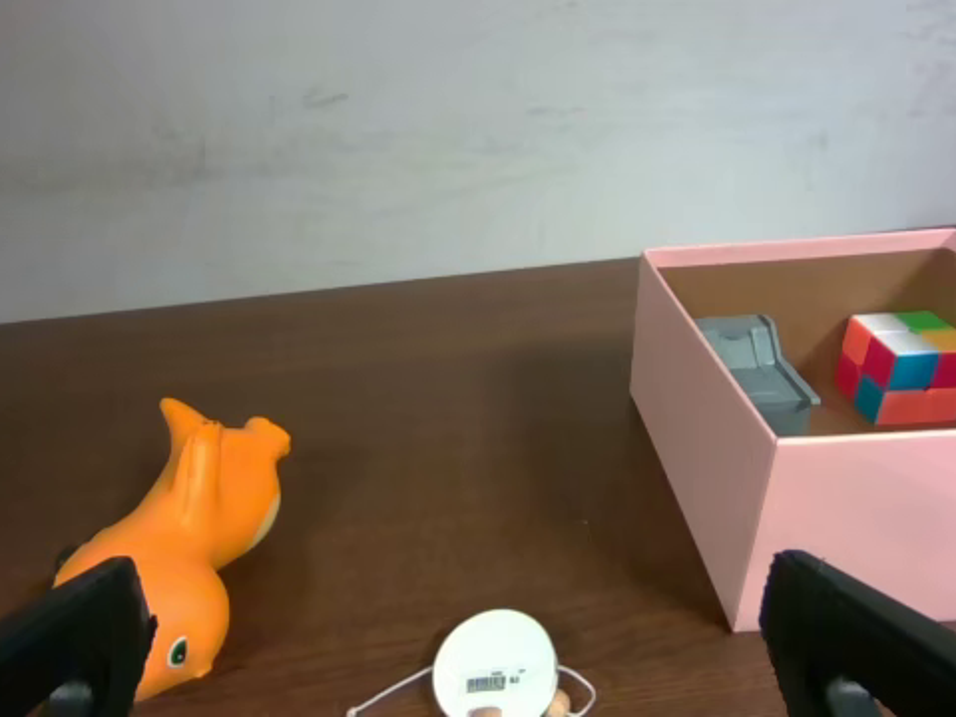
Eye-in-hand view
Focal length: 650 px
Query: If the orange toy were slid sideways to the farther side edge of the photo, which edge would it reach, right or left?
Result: Right.
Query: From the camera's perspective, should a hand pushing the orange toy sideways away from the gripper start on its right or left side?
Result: Right.
